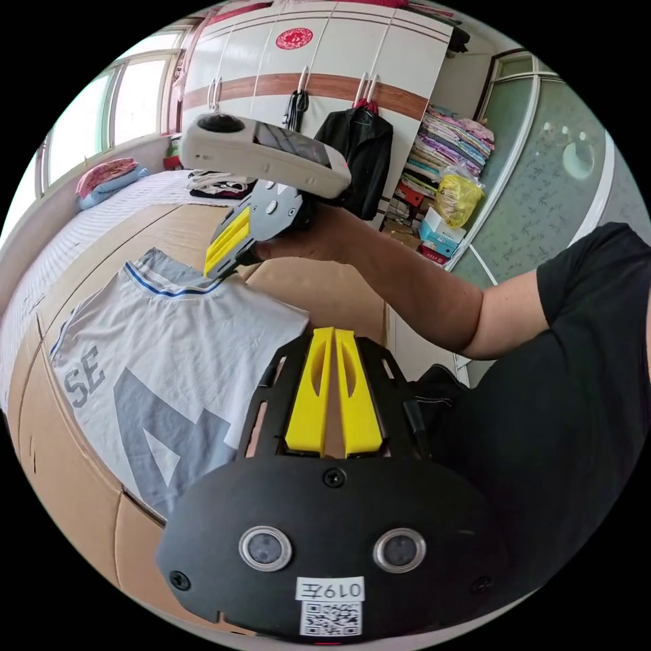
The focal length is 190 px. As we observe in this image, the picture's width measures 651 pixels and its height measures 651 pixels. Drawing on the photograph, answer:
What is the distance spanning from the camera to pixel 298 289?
0.450m

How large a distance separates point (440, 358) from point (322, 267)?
4.904 ft

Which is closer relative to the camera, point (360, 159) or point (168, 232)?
point (168, 232)

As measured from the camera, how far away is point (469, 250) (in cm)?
173.7

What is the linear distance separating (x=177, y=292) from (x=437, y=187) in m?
2.766

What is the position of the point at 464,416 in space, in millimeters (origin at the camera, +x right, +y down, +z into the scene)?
(225, 144, 248)

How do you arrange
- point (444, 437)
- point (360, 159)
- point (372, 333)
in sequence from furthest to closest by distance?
point (360, 159) → point (372, 333) → point (444, 437)

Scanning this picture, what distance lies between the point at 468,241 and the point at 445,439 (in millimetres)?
2361

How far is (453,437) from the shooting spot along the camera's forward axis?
0.243m

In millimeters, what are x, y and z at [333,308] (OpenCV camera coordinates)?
(11, -47, 439)

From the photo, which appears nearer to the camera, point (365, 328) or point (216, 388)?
point (216, 388)

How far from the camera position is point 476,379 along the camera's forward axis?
126.0 centimetres

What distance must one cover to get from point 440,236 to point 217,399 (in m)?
2.471

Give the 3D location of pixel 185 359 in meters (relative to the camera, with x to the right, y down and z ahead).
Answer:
(-0.253, 0.054, 0.279)

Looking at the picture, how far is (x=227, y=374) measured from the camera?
0.944 feet

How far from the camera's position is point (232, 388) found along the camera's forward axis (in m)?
0.277

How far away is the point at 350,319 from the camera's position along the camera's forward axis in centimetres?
43.3

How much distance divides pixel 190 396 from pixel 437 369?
1.739 feet

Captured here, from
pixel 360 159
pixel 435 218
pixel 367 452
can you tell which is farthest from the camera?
pixel 435 218

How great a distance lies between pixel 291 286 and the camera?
448 millimetres

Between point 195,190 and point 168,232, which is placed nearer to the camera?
point 168,232

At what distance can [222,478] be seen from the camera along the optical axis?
43 millimetres

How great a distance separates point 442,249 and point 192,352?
100.05 inches
